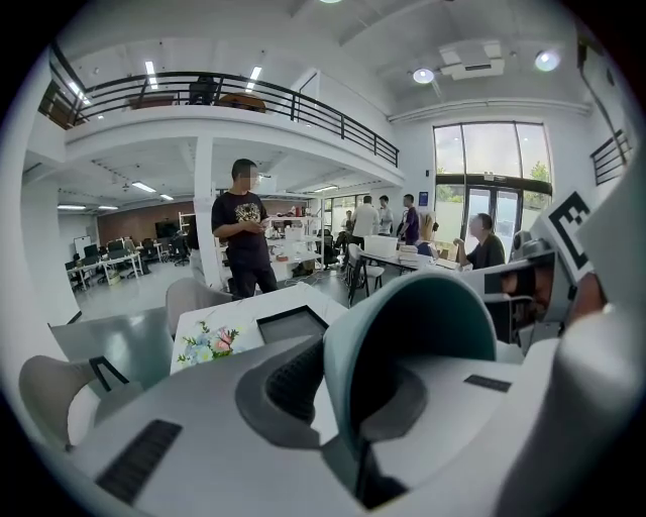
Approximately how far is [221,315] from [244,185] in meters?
0.97

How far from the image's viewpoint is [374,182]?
198.71 inches

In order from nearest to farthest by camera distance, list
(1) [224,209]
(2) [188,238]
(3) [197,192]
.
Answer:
(1) [224,209] < (3) [197,192] < (2) [188,238]

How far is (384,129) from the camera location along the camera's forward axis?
3865 mm

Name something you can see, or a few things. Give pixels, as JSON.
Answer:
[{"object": "cup", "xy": [408, 338]}]

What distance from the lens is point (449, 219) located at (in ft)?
12.33

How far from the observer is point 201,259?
6.135 feet

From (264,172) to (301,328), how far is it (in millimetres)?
4488

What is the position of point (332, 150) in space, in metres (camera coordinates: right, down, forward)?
(0.204, -2.209, 2.683)

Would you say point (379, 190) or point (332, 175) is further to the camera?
point (379, 190)

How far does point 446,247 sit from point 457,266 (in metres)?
3.58

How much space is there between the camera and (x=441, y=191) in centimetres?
377.9

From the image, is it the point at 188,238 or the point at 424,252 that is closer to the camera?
the point at 188,238

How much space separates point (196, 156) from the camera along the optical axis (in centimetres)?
148.1

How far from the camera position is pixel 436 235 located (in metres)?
4.13

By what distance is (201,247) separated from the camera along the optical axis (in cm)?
184.3

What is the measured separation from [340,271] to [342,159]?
8.123 ft

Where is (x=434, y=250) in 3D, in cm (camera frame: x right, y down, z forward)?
(130.2, -10.7, 153.4)
